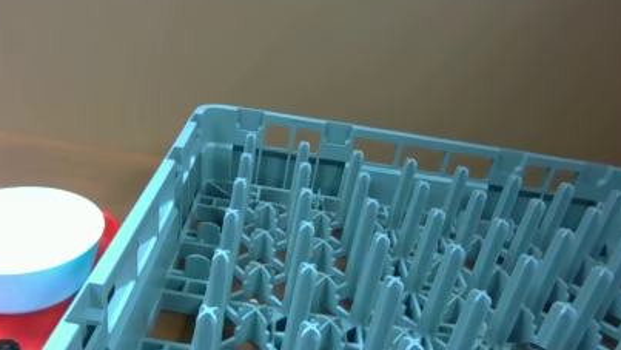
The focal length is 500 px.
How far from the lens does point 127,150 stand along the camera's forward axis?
622mm

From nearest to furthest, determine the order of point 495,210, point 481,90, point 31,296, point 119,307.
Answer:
point 119,307 → point 31,296 → point 495,210 → point 481,90

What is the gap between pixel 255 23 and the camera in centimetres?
57.2

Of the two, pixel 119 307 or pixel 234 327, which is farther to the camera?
pixel 234 327

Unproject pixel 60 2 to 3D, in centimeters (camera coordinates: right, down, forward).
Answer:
(-29.0, -20.1, 55.7)

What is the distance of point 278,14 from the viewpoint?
1.866ft

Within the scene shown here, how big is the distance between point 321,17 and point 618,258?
1.243 feet

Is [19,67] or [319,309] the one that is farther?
[19,67]

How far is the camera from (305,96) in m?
0.61

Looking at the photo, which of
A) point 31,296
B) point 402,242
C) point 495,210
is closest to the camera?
point 31,296

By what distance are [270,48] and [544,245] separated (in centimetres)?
36.7

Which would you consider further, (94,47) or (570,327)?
(94,47)

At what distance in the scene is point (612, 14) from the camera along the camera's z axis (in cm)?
57.8

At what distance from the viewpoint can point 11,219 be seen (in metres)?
0.37

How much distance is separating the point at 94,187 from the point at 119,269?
29.6 centimetres

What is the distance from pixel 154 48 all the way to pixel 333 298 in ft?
1.22

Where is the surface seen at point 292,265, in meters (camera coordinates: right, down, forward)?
(-0.016, 0.074, 0.404)

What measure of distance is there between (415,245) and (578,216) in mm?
212

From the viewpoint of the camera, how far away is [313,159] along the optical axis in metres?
0.55

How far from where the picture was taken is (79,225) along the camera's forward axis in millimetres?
367

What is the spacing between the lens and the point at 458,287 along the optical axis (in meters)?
0.45

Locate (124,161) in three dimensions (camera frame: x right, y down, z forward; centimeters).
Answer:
(-22.8, -1.7, 59.4)

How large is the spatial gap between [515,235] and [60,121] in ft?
1.79
